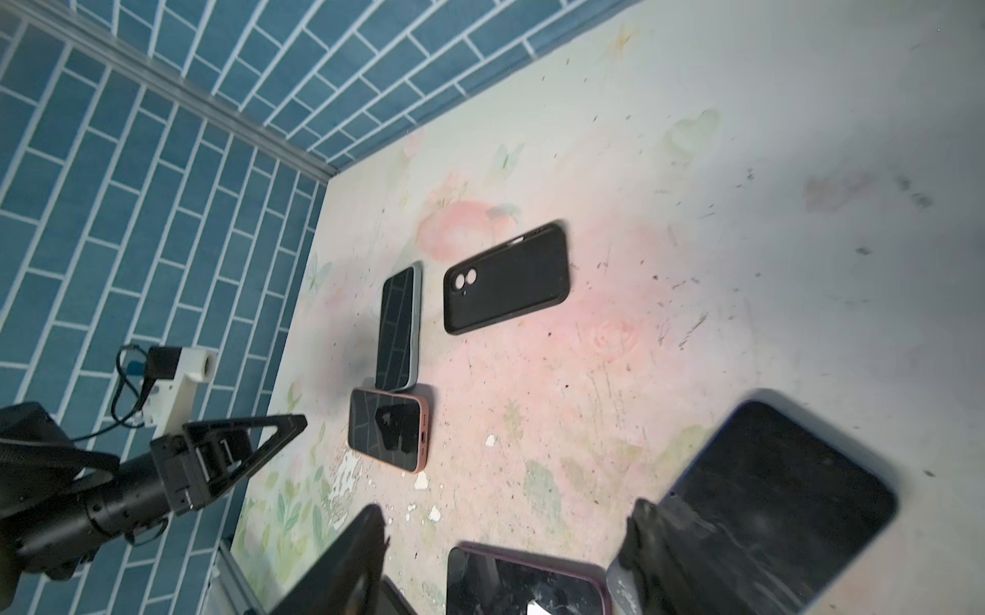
The gripper's remaining advance to be level with the black case at (x=521, y=270) is 0.26 m.
The horizontal and vertical correction to target the dark phone at (x=494, y=586) is 0.00 m left and 0.21 m down.
The dark phone at (x=494, y=586) sits 0.28 m from the camera.
The side of the gripper that the black case at (x=521, y=270) is on is the right.
